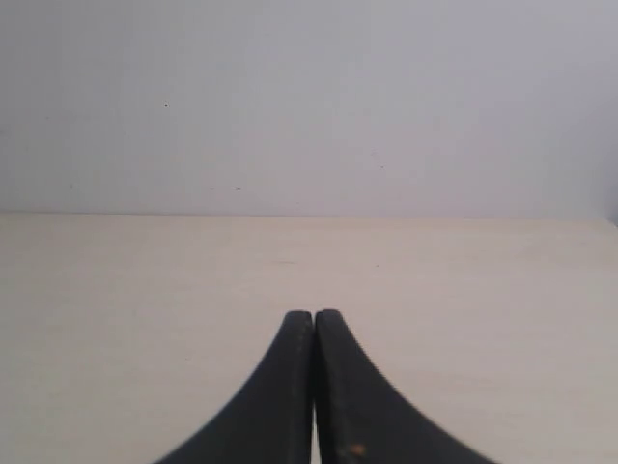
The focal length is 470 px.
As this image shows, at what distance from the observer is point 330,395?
0.080m

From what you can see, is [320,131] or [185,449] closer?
[185,449]

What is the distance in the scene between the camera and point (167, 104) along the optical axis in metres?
0.652

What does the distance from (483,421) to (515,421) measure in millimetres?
25

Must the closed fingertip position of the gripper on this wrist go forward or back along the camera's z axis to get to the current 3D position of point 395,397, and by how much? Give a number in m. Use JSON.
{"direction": "back", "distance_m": 0.042}

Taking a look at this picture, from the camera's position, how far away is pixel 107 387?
40.5 cm

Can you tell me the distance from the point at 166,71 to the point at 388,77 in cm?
29.4

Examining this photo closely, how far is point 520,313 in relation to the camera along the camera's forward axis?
506 mm

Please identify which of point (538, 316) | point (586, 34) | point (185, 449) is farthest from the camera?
point (586, 34)

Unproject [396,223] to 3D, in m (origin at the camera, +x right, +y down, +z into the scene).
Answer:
(0.132, 0.016, 0.703)

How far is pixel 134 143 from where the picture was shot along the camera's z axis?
677mm

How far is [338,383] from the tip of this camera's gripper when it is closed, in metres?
0.038

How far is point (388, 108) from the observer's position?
0.649 metres

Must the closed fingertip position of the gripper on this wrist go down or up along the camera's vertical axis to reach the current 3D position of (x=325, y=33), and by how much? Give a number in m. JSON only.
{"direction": "up", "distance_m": 0.262}

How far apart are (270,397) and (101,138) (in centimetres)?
67.4

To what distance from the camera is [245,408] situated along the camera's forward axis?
0.246 feet

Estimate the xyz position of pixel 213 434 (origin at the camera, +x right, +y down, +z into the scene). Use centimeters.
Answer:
(-1.3, 3.1, 6.8)

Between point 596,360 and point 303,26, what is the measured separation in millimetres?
487

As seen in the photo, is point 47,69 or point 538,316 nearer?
point 538,316

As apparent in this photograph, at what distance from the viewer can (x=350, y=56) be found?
62.0 centimetres

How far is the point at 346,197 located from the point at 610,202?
38.9 centimetres

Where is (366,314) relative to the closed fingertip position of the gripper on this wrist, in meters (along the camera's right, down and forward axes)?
(0.060, 0.073, 0.380)

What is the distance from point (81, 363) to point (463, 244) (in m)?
0.476

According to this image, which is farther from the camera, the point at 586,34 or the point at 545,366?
the point at 586,34

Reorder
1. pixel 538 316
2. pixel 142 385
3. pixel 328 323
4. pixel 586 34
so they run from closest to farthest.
pixel 328 323 < pixel 142 385 < pixel 538 316 < pixel 586 34

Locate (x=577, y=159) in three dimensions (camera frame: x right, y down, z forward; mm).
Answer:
(382, -75, 678)

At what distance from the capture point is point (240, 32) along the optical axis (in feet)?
1.997
